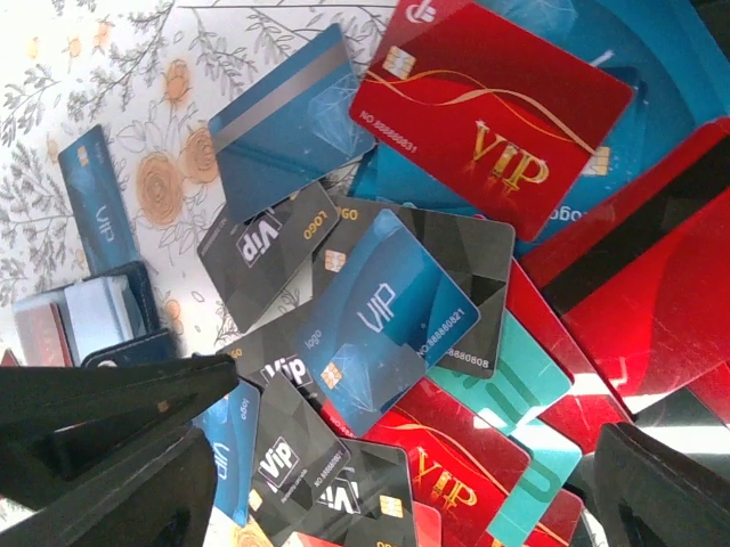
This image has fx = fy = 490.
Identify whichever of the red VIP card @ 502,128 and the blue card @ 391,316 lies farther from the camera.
the blue card
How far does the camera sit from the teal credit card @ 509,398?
approximately 16.9 centimetres
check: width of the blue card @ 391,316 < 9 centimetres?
yes
